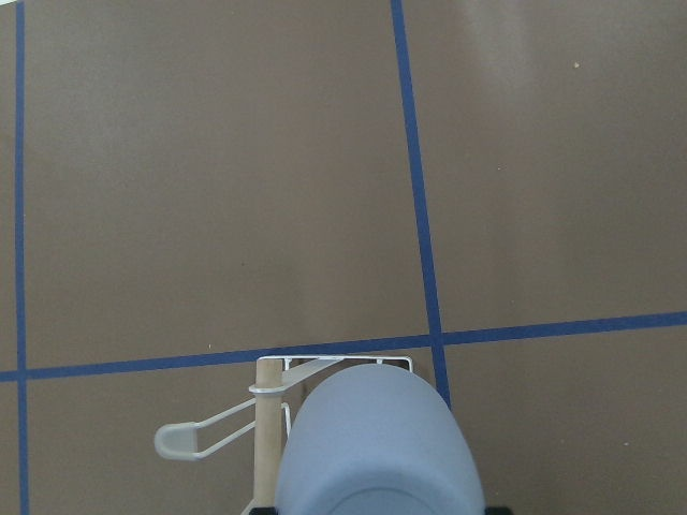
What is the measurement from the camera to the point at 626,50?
40.2cm

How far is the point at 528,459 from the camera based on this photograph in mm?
388

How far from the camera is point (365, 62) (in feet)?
1.469

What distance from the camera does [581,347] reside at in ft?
1.273

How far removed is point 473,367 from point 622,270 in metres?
0.137

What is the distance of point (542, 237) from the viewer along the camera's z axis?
0.402m

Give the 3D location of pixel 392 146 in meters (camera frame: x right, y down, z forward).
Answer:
(0.043, -0.099, 0.435)

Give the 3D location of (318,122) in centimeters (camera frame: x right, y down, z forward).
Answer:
(-2.3, -12.4, 45.1)

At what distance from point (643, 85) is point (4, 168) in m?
0.609

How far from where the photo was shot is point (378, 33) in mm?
448

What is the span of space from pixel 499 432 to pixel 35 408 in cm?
43.4

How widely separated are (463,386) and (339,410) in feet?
0.835

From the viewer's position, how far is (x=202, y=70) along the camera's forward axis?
1.580 feet

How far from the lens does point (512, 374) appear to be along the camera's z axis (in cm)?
39.7

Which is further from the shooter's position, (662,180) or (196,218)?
(196,218)

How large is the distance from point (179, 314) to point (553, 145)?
0.358m

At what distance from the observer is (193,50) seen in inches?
19.12

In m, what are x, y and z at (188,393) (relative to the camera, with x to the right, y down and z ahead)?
(-0.141, 0.121, 0.453)

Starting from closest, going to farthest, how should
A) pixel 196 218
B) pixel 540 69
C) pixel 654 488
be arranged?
pixel 654 488 < pixel 540 69 < pixel 196 218

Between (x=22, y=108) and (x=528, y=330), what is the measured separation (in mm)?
547

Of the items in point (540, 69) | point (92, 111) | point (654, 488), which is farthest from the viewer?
point (92, 111)

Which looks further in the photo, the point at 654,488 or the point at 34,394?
the point at 34,394
